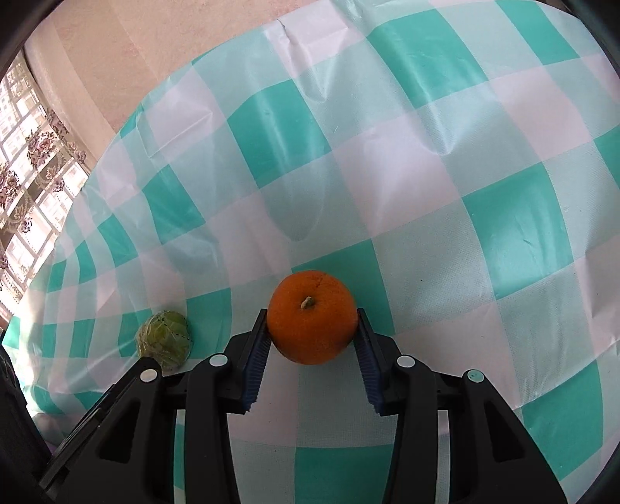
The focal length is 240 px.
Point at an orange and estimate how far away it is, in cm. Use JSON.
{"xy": [310, 310], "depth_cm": 10.0}
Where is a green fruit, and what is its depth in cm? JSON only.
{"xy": [162, 338], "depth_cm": 15.3}
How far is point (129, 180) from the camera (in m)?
0.161
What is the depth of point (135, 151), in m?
0.145
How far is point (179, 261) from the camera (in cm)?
19.2
